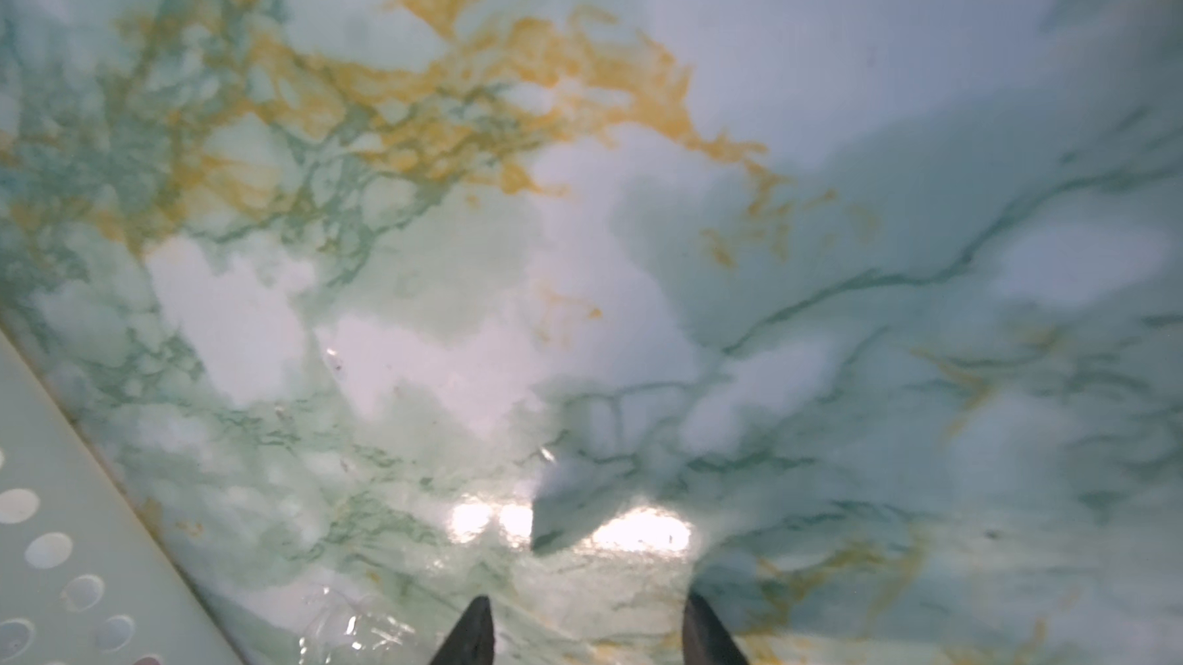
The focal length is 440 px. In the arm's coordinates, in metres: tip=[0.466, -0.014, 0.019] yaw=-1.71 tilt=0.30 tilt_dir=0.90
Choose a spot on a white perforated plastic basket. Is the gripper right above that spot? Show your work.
White perforated plastic basket: at (65, 627)
Spot straight below the gripper: (580, 593)
Error right in the picture ≈ -0.145 m
Error up in the picture ≈ -0.026 m
Picture right, in the arm's axes = (cos(yaw), sin(yaw)) = (cos(-1.71), sin(-1.71)) = (-0.139, -0.990)
Picture up, in the arm's axes = (-sin(yaw), cos(yaw)) = (0.990, -0.139)
Move = error right * picture right + error up * picture up = -0.145 * (-0.139, -0.990) + (-0.026) * (0.990, -0.139) = (-0.006, 0.147) m
New position = tip + move = (0.466, -0.014) + (-0.006, 0.147) = (0.460, 0.133) m
Length of the move = sqrt((-0.006)^2 + 0.147^2) = 0.147 m
Lined up (within 0.02 m)? 0.147 >= 0.02, so no
